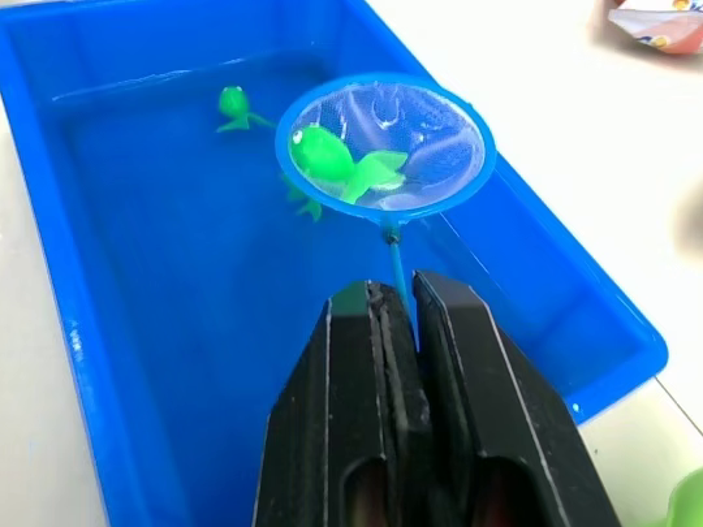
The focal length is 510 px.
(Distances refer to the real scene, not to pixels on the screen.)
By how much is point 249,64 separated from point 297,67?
0.100ft

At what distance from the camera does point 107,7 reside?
0.258 metres

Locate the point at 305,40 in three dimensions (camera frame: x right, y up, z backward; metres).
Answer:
(-0.029, 0.142, -0.322)

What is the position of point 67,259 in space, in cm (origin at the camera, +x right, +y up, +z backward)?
(-10.0, 0.1, -18.0)

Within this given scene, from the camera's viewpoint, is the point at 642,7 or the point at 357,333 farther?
the point at 642,7

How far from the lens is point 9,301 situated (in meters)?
0.252

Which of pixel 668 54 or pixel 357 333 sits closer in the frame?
pixel 357 333

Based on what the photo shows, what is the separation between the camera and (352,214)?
16.5cm

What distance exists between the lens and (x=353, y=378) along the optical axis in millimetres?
63

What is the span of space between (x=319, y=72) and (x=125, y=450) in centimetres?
25.6

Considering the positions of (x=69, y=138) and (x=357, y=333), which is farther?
(x=69, y=138)

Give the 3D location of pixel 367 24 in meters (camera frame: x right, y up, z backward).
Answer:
(0.009, 0.131, -0.276)

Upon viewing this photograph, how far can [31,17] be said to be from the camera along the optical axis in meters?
0.249

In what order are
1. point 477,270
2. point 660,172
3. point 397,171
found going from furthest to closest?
point 660,172, point 477,270, point 397,171

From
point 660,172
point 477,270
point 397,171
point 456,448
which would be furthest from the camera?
point 660,172

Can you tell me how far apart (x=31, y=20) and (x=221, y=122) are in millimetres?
102

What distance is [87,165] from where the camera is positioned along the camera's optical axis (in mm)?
273

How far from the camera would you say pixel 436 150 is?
0.183m

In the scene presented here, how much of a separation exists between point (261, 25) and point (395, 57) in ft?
0.308

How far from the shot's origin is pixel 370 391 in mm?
62

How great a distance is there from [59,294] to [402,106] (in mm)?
135

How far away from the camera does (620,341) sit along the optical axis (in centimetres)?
19.9
